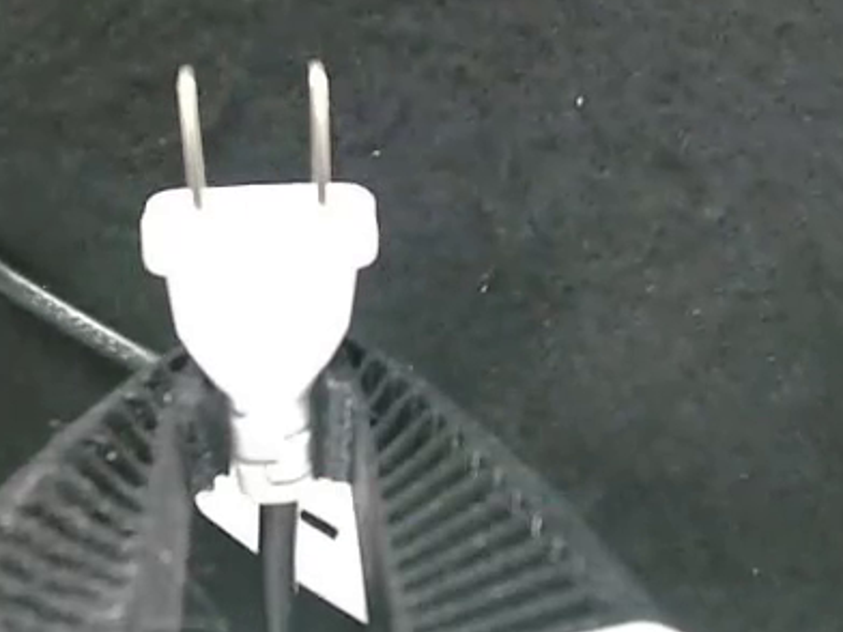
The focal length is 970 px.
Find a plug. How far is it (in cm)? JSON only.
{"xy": [259, 263], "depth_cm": 10.9}
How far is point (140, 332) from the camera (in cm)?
16.2
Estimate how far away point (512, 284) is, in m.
0.169
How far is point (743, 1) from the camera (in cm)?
17.9
